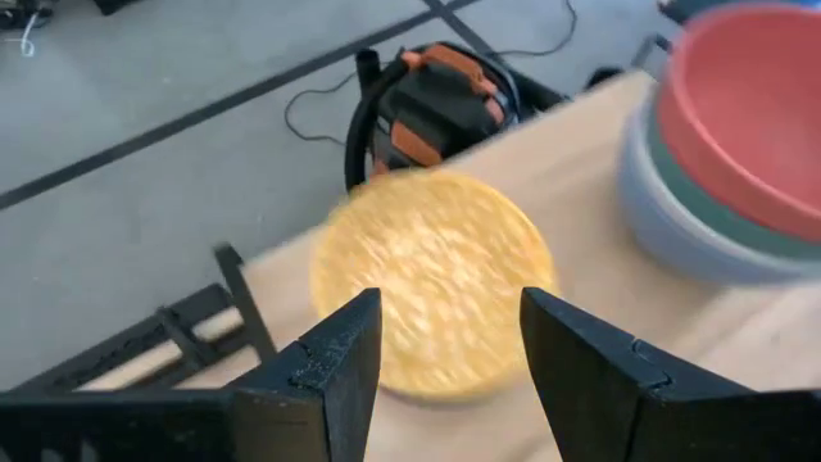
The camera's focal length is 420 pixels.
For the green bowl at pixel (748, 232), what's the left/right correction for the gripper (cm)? Maybe 16.4 centimetres right.
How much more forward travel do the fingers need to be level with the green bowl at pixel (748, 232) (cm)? Still 10.6 centimetres.
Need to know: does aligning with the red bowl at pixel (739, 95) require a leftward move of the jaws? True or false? False
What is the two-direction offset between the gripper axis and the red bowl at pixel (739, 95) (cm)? You'd move 19.8 centimetres right and 5.0 centimetres up.
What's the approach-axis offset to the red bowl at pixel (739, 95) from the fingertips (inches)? Approximately 7.2 inches.
